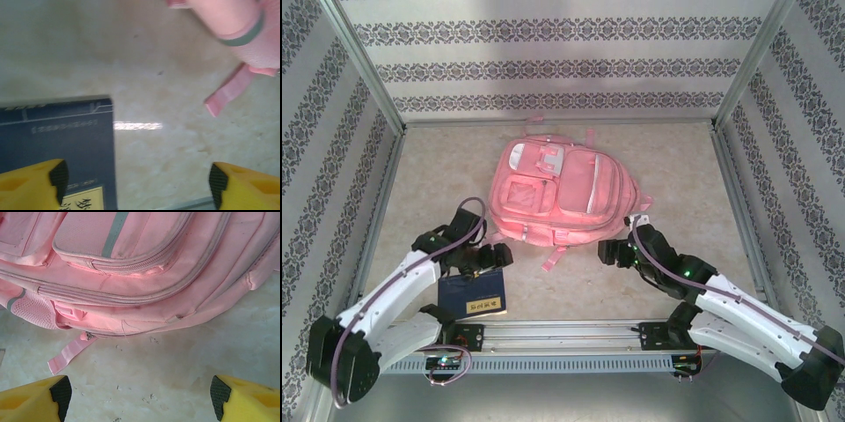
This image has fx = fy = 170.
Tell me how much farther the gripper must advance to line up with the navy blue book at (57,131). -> Still 4.7 centimeters.
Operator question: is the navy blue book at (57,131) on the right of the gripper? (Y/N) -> N.
